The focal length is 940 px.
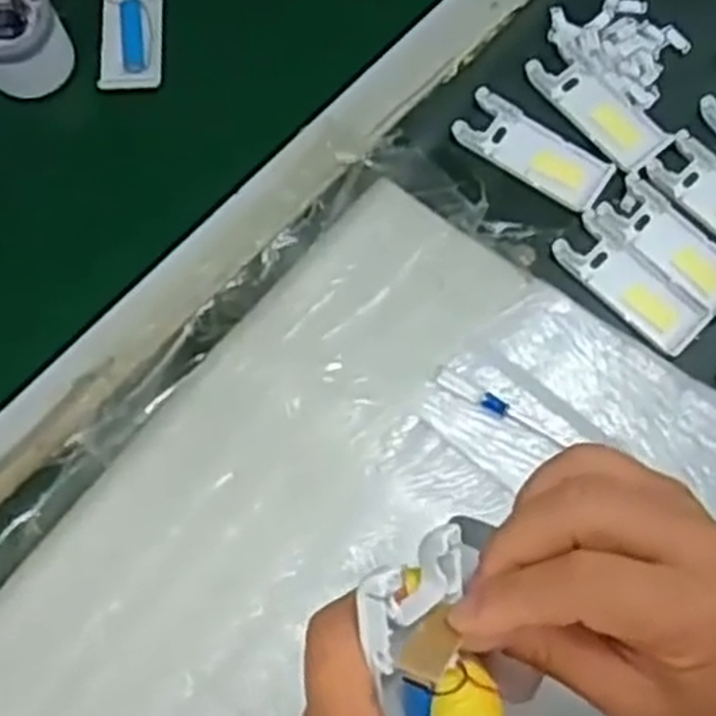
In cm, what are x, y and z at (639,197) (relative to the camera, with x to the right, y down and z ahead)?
(18.5, -10.5, 61.2)

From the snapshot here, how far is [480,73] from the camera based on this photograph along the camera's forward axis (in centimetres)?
64.2

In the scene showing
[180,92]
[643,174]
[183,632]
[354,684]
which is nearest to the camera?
[354,684]

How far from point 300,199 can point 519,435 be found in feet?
0.684

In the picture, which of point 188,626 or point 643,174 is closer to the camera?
point 188,626

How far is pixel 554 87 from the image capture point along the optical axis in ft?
2.091

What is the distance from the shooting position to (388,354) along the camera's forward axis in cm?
57.7

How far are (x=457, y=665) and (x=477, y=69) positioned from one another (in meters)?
0.472

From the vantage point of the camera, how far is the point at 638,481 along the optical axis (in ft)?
1.004

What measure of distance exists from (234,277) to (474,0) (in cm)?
25.7

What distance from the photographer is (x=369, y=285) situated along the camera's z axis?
1.944 feet

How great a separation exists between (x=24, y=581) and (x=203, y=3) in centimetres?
41.3

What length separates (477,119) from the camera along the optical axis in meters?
0.631

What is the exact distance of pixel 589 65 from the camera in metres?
0.643

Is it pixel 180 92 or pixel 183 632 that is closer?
pixel 183 632

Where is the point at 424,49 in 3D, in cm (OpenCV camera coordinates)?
(4.6, -20.9, 64.6)

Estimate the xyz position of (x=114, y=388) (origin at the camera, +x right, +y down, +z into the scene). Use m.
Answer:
(-0.148, 0.019, 0.586)

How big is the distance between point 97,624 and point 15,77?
0.361 m

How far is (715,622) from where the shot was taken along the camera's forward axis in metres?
0.254

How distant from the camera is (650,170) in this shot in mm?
615

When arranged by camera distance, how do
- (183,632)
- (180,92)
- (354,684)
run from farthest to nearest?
(180,92), (183,632), (354,684)

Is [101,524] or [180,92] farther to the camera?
[180,92]

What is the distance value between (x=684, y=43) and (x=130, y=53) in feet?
1.235
